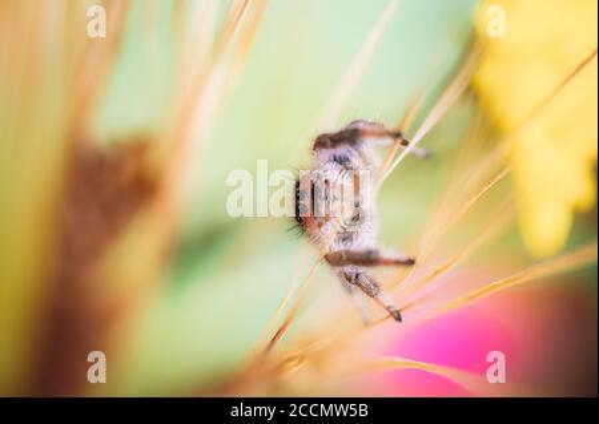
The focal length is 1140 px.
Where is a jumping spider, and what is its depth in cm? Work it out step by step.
Location: (349, 206)
Endpoints: (341, 129), (365, 320)
Span in the image = √((365 - 341)² + (320 - 129)²) = 193 px
Physical span ≈ 1.0 cm
Distance from the camera = focal length · physical span / span in the image = 1140 · 1.0 / 193 = 5.9 cm
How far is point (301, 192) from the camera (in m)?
0.059
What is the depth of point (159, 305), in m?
0.058
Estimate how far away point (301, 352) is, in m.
0.059
